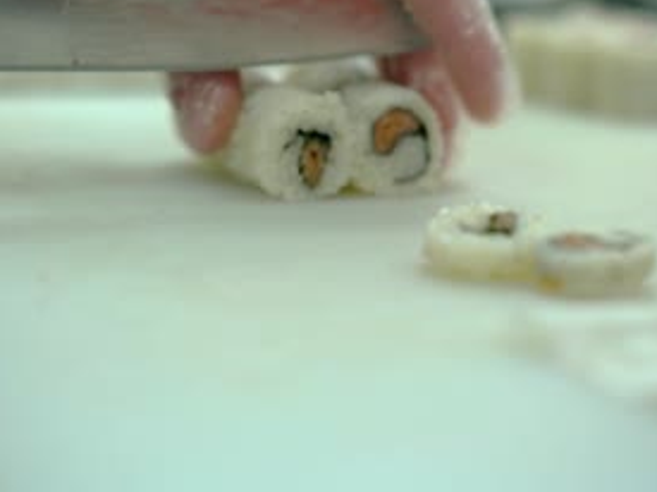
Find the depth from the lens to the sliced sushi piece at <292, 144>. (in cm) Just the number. 61.1
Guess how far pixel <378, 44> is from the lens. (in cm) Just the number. 63.1
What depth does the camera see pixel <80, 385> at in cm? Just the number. 46.9
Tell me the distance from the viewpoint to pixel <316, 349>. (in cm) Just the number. 48.6
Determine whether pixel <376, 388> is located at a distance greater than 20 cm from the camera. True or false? true
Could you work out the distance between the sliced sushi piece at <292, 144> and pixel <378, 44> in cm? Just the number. 4.0
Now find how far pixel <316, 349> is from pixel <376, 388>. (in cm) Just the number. 2.4
